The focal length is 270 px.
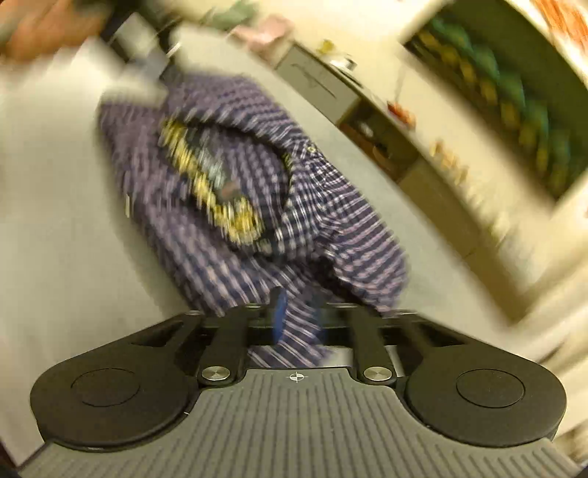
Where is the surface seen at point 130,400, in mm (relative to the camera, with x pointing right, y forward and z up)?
(-38, 45, -35)

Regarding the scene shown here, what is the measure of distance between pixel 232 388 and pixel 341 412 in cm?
2.5

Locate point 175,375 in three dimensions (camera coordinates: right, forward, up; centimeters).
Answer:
(-3.0, 5.5, -3.2)

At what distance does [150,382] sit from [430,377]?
0.066 m

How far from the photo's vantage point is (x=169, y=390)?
0.165 ft

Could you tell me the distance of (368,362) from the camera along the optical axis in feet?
0.198

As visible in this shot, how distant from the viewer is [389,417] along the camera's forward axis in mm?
46

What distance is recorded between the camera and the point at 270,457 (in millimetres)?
38

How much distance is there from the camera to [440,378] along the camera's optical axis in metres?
0.052

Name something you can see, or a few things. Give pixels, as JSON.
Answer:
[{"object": "dark neck label", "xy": [217, 172]}]

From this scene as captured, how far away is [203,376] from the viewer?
5.6 cm

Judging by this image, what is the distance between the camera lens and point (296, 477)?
0.114ft

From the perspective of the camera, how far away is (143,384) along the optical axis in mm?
50

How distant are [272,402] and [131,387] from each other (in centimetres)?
3.4
